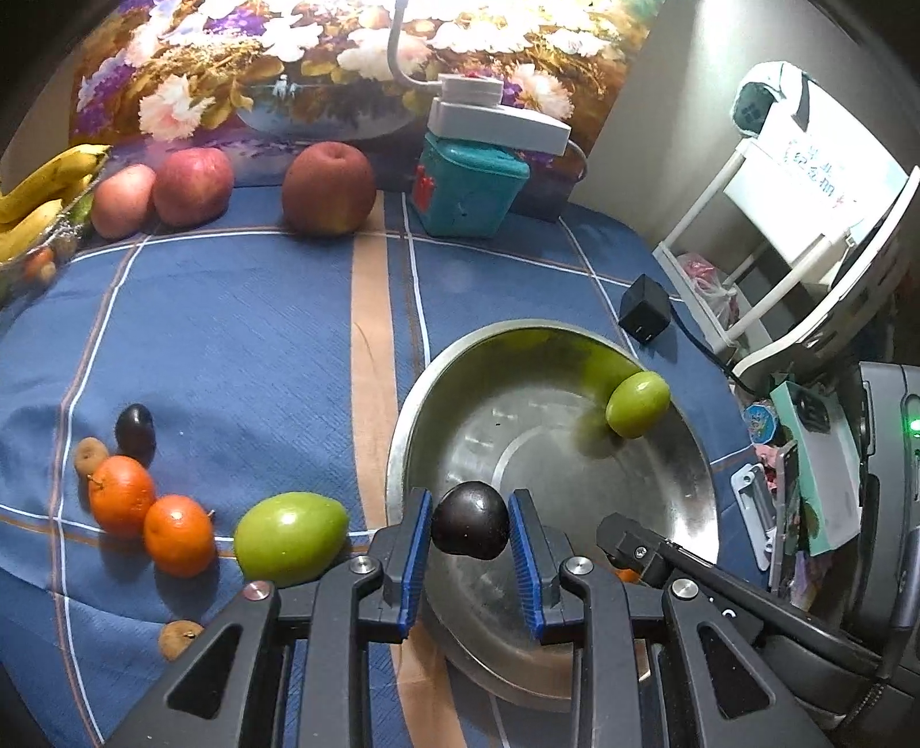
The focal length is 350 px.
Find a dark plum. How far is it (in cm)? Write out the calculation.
Pixel: (470, 521)
Endpoints: (465, 556), (478, 480)
Apparent span = sqrt((478 - 465)^2 + (556 - 480)^2) = 77 px
True span ≈ 2.7 cm
Depth = focal length * true span / apparent span = 350 * 2.7 / 77 = 12.3 cm
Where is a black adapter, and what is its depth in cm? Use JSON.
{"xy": [646, 309], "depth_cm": 29.4}
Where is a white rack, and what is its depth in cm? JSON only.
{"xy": [748, 277], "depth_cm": 60.2}
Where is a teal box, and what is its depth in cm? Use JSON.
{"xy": [469, 190], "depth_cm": 25.1}
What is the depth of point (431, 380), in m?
0.175
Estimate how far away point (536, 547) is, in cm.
8.9
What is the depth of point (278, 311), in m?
0.196
